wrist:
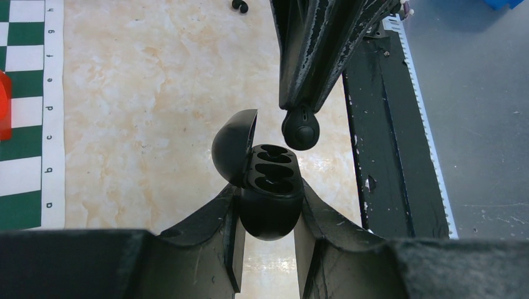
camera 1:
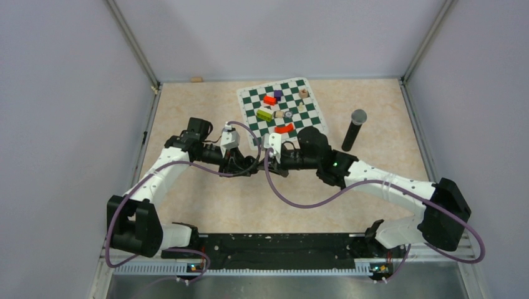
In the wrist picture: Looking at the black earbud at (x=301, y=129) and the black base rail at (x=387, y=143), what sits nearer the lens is the black earbud.
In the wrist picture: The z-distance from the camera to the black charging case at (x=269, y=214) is 92 mm.
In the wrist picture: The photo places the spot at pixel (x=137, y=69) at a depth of 345 mm.
